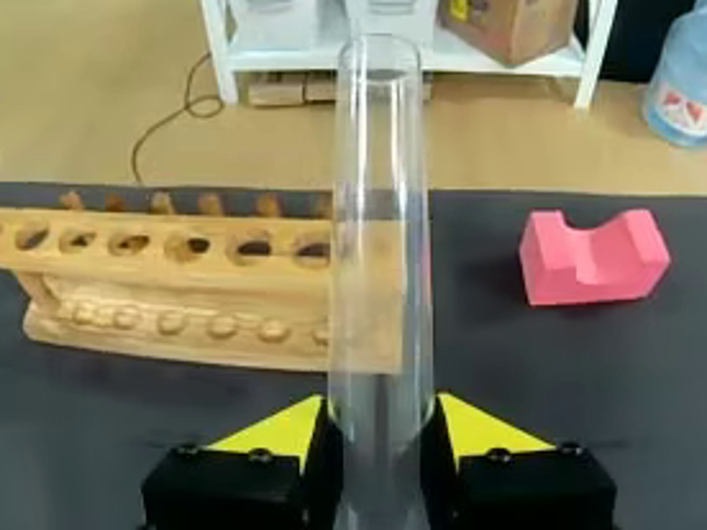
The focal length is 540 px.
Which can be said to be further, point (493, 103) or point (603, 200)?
point (493, 103)

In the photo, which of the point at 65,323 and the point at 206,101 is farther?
the point at 206,101

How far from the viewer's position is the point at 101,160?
1547 millimetres

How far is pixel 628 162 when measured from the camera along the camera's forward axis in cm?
141.9

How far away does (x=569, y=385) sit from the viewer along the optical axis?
277mm

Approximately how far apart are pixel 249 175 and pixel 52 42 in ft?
4.711

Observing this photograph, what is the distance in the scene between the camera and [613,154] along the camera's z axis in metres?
1.443

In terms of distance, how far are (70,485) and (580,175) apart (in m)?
1.440

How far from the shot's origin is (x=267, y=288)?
227mm

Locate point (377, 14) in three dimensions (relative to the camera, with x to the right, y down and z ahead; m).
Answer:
(0.059, -0.687, 1.374)

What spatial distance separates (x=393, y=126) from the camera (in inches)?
4.99

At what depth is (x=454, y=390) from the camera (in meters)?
0.280

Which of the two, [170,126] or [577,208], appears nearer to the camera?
[577,208]

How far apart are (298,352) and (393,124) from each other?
0.179 metres

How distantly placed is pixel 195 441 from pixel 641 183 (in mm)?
1459

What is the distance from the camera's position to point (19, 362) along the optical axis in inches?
11.53

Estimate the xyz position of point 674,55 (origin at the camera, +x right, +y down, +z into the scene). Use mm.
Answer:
(945, -604, 1305)
